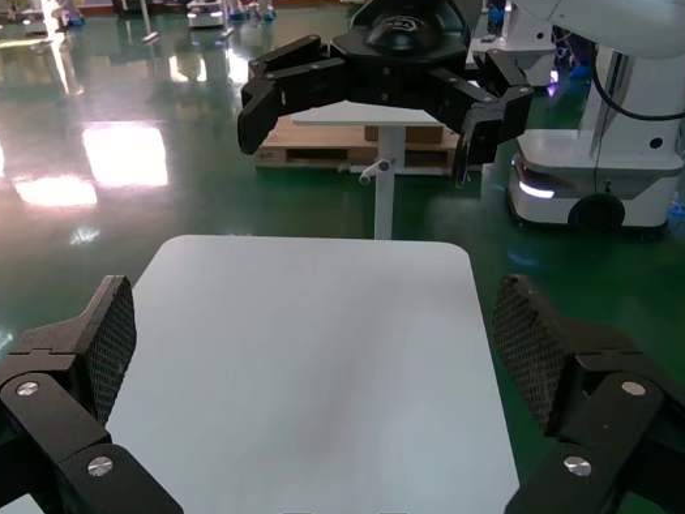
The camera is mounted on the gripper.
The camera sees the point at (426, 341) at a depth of 78 cm.
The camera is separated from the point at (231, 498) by 55 cm.
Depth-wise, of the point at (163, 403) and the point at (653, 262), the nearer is the point at (163, 403).
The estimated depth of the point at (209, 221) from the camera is 250 cm.
